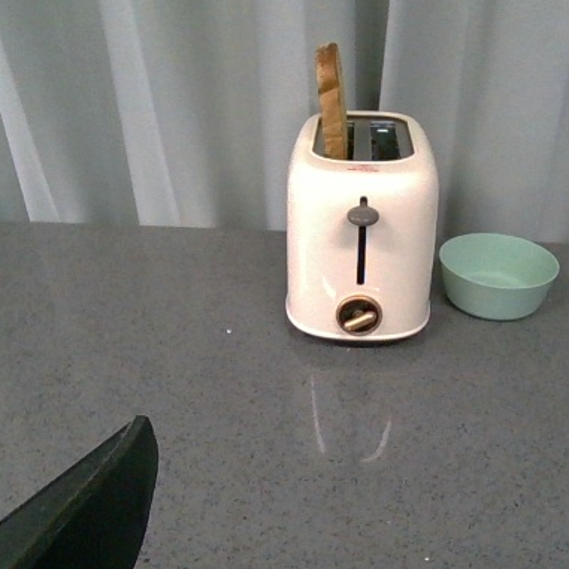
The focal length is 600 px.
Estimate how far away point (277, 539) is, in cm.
37.1
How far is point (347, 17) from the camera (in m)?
0.63
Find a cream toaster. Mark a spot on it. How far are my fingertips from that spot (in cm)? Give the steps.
Where the fingertips would meet: at (387, 441), depth ≈ 10.2 cm
Cream toaster: at (360, 214), depth ≈ 45.5 cm
Ahead = object depth - fingertip depth = 45.5 - 10.2 = 35.3 cm
Right of the fingertips ≈ 1.0 cm
Down from the fingertips ≈ -9.9 cm
Total distance = √(ahead² + right² + down²) = √(35.3² + 1.0² + (-9.9)²) = 36.7 cm
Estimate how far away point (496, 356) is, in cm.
54.3
